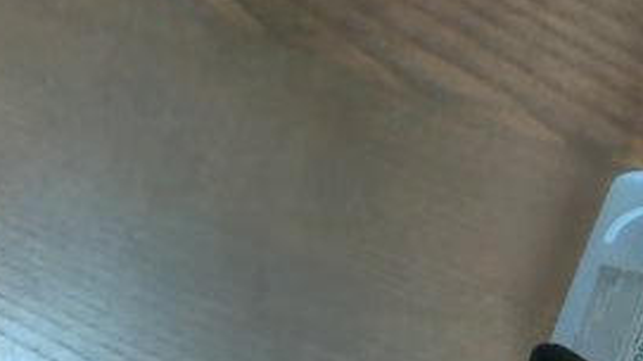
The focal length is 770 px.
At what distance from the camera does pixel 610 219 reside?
0.395 metres

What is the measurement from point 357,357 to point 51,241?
155 mm

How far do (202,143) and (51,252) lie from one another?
8.7 cm

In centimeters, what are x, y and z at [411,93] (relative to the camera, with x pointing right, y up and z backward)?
(4.2, 4.3, -38.5)

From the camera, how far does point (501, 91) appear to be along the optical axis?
396 millimetres

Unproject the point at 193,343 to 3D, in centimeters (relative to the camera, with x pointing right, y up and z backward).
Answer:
(-6.1, -7.6, -36.3)

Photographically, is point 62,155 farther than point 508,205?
No

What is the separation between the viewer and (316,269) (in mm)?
376

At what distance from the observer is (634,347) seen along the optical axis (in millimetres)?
328

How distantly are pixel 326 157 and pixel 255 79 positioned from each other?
0.167 feet

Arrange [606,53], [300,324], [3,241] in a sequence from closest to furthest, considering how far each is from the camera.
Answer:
[3,241]
[300,324]
[606,53]

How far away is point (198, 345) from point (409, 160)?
0.134 m

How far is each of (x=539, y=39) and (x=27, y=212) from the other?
10.39 inches

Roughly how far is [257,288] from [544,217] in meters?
0.146

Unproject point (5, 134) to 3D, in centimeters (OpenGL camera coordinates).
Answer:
(-14.7, 2.1, -34.1)

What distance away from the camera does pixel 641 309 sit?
0.334 metres

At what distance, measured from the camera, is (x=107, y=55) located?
0.351 metres

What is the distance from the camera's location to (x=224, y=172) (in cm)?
36.5

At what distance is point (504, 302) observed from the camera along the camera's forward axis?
15.65 inches

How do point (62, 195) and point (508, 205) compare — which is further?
point (508, 205)

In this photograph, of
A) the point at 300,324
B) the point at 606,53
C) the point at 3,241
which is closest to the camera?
the point at 3,241

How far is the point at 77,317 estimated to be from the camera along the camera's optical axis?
0.351m

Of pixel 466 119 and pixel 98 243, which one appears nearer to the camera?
pixel 98 243
